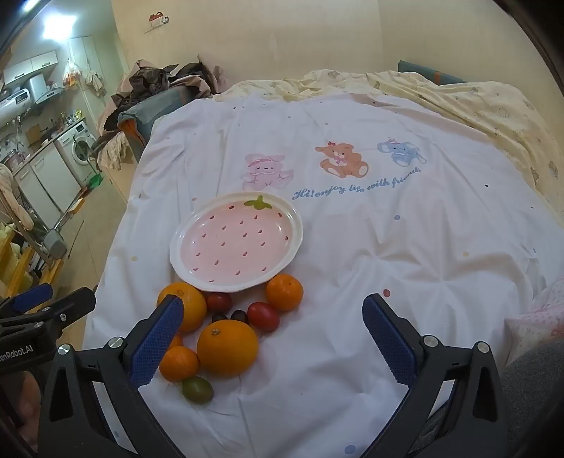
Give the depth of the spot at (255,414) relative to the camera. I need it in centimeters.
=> The spot at (255,414) appears at a camera distance of 14.9 cm.
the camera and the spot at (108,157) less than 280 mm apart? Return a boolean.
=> false
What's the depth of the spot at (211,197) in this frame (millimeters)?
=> Measured from the camera, the spot at (211,197) is 403 mm away.
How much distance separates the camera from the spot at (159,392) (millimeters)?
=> The spot at (159,392) sits 167 mm from the camera.
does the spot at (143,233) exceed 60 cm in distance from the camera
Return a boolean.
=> false
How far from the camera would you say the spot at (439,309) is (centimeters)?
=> The camera is separated from the spot at (439,309) by 18.9 cm.
